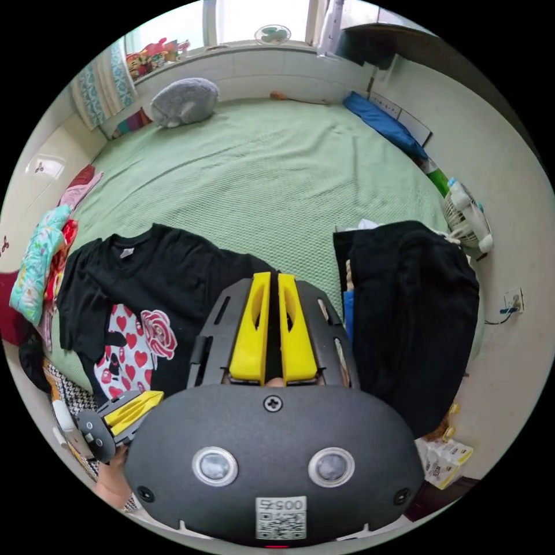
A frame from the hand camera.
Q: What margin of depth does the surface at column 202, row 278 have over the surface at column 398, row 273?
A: 146 mm
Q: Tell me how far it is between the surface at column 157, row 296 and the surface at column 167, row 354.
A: 117 mm
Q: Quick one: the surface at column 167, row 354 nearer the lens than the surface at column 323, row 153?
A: yes
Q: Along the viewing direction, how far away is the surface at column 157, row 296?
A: 273 mm
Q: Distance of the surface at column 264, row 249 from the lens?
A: 301 mm
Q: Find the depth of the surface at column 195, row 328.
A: 258 mm
